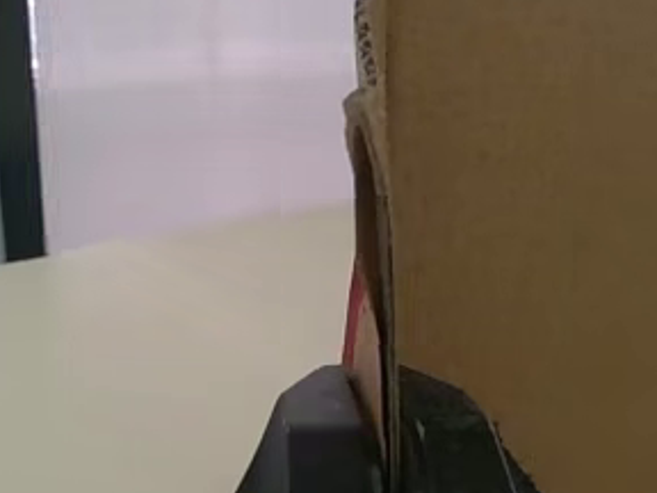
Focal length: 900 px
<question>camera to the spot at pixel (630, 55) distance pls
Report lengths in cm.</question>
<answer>13.4 cm</answer>
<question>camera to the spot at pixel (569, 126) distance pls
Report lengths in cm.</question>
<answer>13.1 cm</answer>
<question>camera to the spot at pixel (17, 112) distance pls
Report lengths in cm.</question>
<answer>70.5 cm</answer>
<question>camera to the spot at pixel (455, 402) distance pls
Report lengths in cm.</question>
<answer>7.9 cm</answer>
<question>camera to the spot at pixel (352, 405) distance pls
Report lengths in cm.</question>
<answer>7.9 cm</answer>
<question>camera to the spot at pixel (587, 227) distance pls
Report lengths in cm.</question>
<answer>13.9 cm</answer>
